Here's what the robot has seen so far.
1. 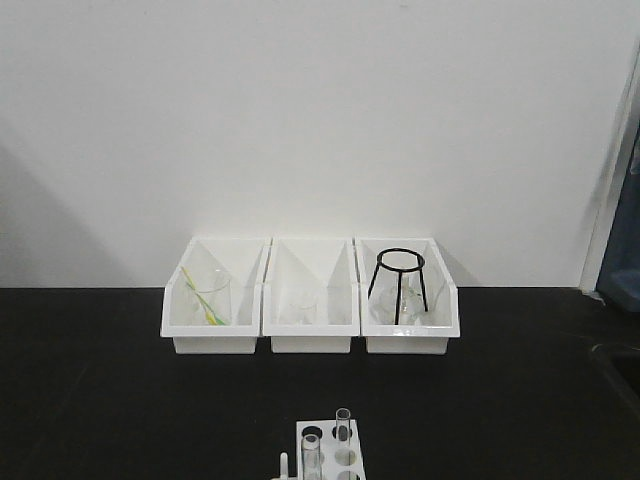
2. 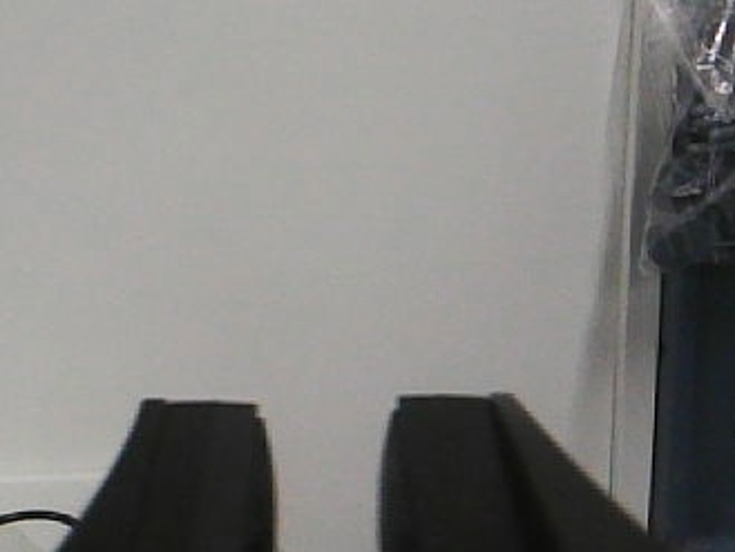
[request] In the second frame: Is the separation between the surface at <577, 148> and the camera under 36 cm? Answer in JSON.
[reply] {"estimate": false}
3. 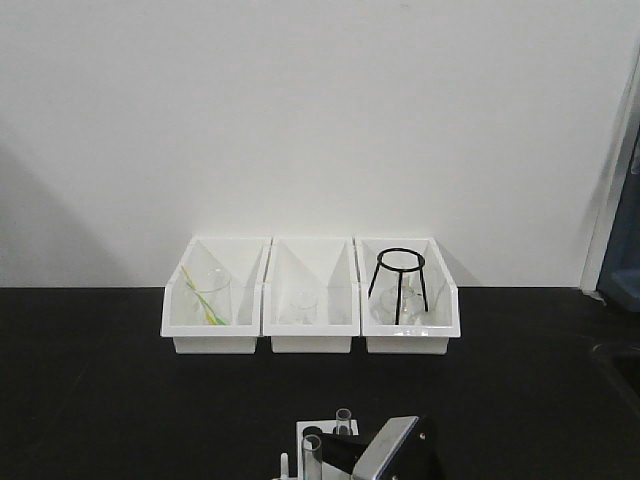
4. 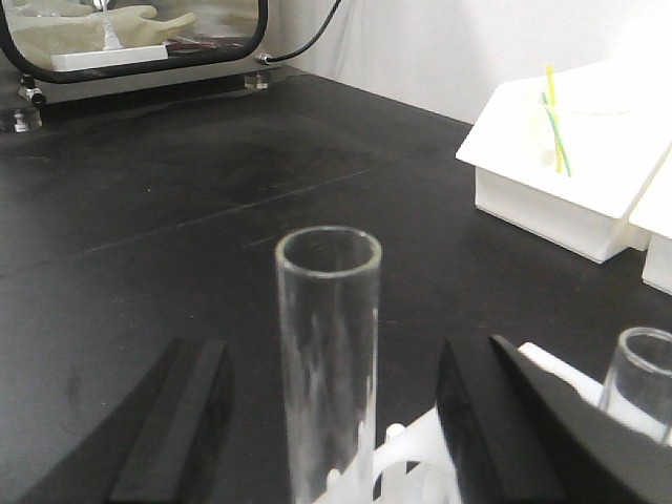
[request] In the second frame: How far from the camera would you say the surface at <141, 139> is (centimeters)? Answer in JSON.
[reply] {"estimate_cm": 73}
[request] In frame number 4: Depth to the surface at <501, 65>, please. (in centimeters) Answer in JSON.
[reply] {"estimate_cm": 70}
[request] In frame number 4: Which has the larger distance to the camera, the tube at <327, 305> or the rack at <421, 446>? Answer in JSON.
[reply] {"estimate": "rack"}
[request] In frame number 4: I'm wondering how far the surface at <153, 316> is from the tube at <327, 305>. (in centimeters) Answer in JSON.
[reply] {"estimate_cm": 30}
